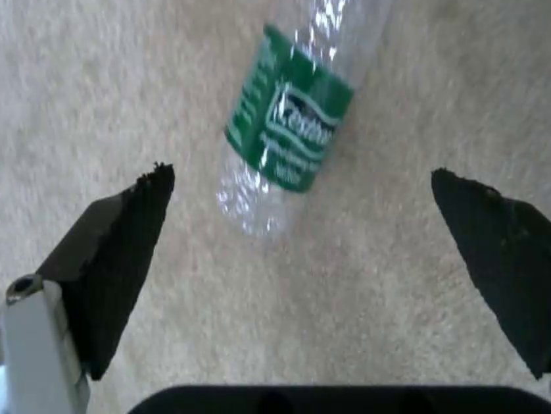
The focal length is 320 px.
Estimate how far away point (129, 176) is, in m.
0.310
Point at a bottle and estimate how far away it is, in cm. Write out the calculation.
Location: (292, 118)
Opposite edges: (256, 55), (351, 98)
Size in the image = √((351 − 256)² + (98 − 55)²) = 104 px
Actual size ≈ 5.7 cm
Distance from the camera = focal length × actual size / size in the image = 320 × 5.7 / 104 = 17.5 cm
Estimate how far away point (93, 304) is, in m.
0.076
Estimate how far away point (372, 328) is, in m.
0.239
